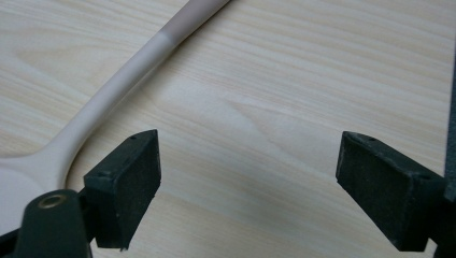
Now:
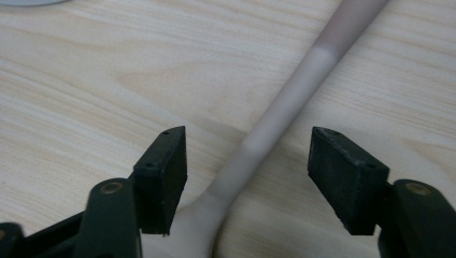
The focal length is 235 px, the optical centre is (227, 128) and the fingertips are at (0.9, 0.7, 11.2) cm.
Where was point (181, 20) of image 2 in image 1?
[76, 16]
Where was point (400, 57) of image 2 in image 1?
[230, 47]
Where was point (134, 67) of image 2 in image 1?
[33, 47]
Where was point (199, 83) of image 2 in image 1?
[83, 60]
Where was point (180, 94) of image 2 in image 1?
[66, 67]
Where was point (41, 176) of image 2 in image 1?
out of view
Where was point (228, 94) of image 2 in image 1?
[104, 68]
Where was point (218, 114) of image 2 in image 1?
[95, 82]
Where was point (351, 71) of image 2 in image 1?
[195, 55]
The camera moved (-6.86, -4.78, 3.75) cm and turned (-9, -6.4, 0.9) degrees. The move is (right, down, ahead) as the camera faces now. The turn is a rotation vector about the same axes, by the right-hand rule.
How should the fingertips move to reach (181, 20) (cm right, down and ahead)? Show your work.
In image 1: (76, 16)
Lens distortion: small
Corrected for the turn = (76, 16) rotated by (9, 6.4, -0.9) degrees = (97, -22)
Parallax in x = 97 − 181 = -84 px
Pixels from centre = 97 − 227 = -130 px
Depth = (focal length × move right − pixels from centre × move ahead) ÷ parallax = (235 × (-6.86) − (-130) × 3.75) ÷ (-84) = (-1612.1 − (-487.5)) ÷ (-84) = -1124.6 ÷ (-84) = 13.4 cm
Right of the camera = (x − centre x) × depth ÷ focal length = (181 − 227) × 13.4 ÷ 235 = -2.6 cm
Down from the camera = (y − centre y) × depth ÷ focal length = (20 − 128) × 13.4 ÷ 235 = -6.2 cm
Offset = (right, down, depth) − fingertips = (-2.6, -6.2, 13.4) − (0.9, 0.7, 11.2) = (-3.5, -6.9, 2.2) cm
Would closing now pinch that exact spot? no
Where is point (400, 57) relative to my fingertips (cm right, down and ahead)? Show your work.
In image 1: (230, 47)
Lens distortion: small
Corrected for the turn = (230, 47) rotated by (9, 6.4, -0.9) degrees = (256, 2)
Parallax in x = 256 − 400 = -144 px
Pixels from centre = 256 − 227 = 29 px
Depth = (focal length × move right − pixels from centre × move ahead) ÷ parallax = (235 × (-6.86) − 29 × 3.75) ÷ (-144) = (-1612.1 − 108.75) ÷ (-144) = -1720.85 ÷ (-144) = 12.0 cm
Right of the camera ≈ 9.0 cm
Down from the camera ≈ -3.7 cm
Offset = (right, down, depth) − fingertips = (9.0, -3.7, 12.0) − (0.9, 0.7, 11.2) = (8.1, -4.4, 0.8) cm
Would closing now pinch that exact spot? no
